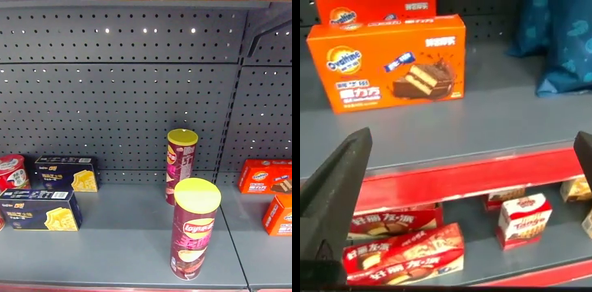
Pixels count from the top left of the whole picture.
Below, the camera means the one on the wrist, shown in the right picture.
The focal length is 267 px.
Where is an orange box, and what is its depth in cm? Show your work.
Position in the image: (389, 61)
Edges: (317, 70), (463, 59)
Span in the image = √((463 − 317)² + (70 − 59)²) = 146 px
Physical span ≈ 17.4 cm
Distance = focal length × physical span / span in the image = 267 × 17.4 / 146 = 31.8 cm
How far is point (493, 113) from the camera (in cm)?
35.2
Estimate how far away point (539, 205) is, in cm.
55.1
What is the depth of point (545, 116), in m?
0.348
